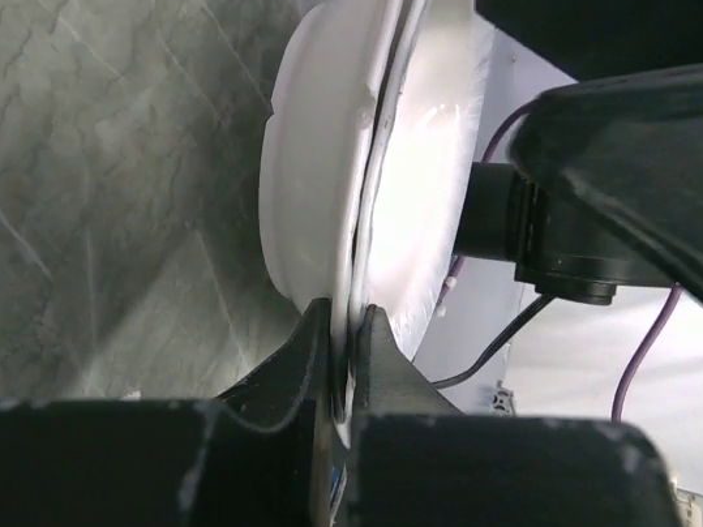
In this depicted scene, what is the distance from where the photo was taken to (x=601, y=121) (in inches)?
2.79

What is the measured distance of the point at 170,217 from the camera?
6.41 inches

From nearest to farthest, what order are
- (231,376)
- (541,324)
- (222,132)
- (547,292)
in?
1. (222,132)
2. (231,376)
3. (547,292)
4. (541,324)

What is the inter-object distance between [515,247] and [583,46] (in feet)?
0.532

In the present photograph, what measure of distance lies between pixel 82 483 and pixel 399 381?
0.062 meters

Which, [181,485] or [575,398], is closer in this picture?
[181,485]

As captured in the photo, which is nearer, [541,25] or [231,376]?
[541,25]

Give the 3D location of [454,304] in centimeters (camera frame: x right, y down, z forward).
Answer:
(9.7, 3.9, 48.0)

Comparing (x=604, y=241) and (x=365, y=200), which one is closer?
(x=365, y=200)

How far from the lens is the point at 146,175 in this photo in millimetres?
153

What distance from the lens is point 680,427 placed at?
4.415 ft

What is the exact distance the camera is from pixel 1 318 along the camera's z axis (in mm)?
123

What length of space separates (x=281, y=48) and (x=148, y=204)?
0.288 ft

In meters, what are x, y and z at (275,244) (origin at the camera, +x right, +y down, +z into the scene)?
(-0.024, -0.006, 0.163)

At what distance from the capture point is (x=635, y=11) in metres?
0.141

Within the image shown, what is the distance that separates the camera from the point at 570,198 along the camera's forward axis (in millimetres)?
79

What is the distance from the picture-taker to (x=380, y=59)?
0.344 feet

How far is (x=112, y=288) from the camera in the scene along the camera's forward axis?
0.486 ft

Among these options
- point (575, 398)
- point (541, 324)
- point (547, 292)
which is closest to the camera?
point (547, 292)

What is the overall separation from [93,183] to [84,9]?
1.72 inches

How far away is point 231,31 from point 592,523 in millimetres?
183

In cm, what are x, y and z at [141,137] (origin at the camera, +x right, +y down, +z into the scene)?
(-6.1, -3.7, 15.0)

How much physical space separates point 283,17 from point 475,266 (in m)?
0.381
